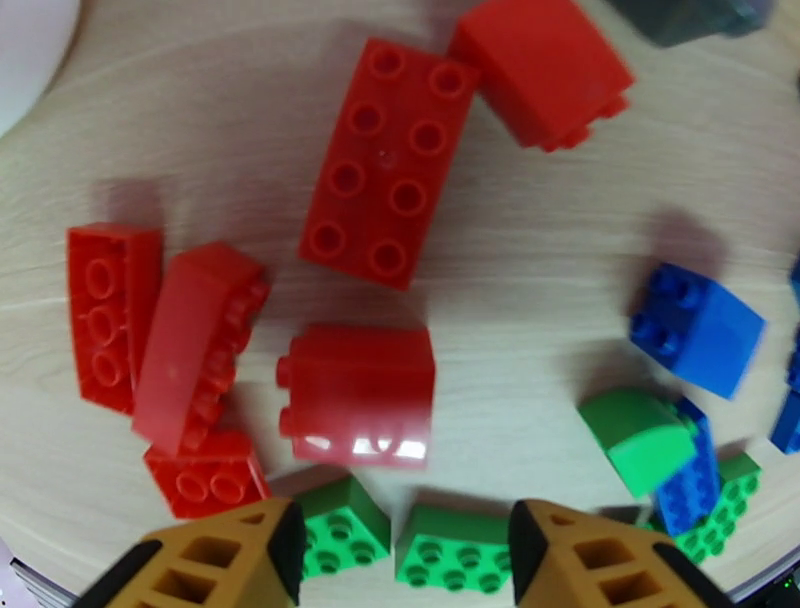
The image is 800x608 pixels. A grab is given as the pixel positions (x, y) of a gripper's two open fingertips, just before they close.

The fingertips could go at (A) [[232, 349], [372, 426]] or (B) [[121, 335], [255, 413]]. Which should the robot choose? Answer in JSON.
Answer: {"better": "B", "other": "misses"}

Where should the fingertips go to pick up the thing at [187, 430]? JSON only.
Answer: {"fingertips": [[130, 327], [251, 397]]}

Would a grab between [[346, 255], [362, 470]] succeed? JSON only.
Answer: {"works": true}

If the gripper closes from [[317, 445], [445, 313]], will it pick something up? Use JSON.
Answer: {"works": true}

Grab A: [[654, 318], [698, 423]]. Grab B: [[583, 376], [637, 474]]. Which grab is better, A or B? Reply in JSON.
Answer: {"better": "B", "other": "slips"}

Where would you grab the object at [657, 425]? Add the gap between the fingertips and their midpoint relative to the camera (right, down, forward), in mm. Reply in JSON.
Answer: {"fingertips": [[609, 474], [640, 378]], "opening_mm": 44, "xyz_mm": [85, 44, 139]}

